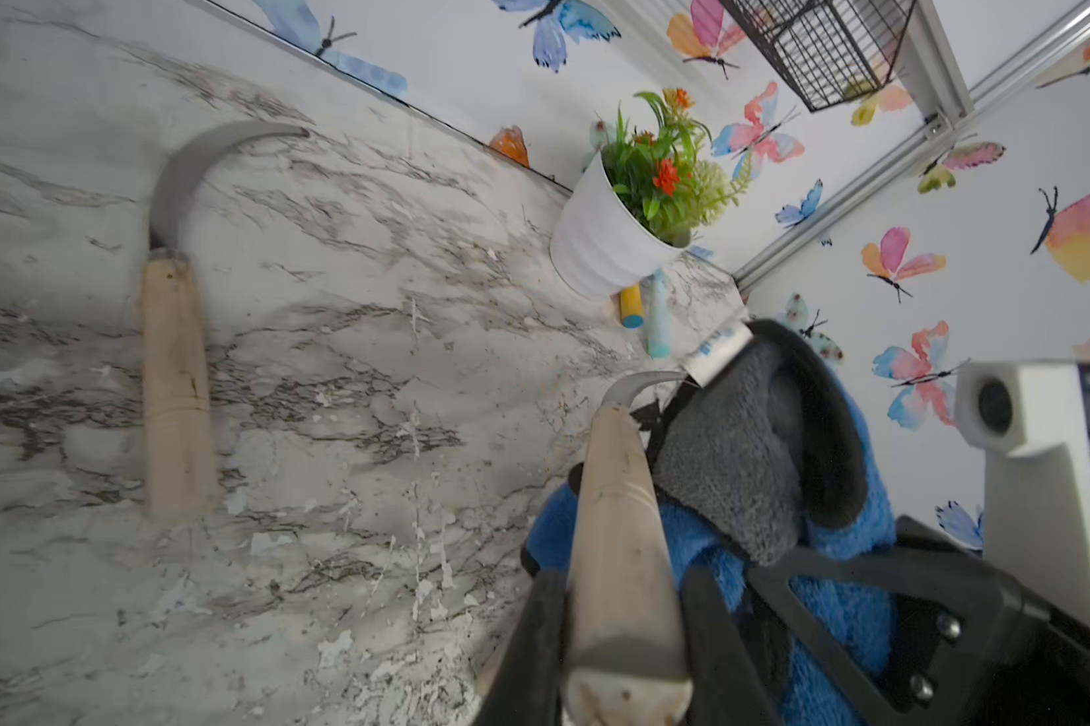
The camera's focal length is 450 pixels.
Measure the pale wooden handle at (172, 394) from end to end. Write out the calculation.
Real span: about 13.8 cm
Edges: (157, 251), (186, 520)
Span in pixels = sqrt((186 - 157)^2 + (520 - 251)^2) = 271 px
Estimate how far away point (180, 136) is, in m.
0.291
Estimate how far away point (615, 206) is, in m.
0.397
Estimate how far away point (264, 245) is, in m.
0.292
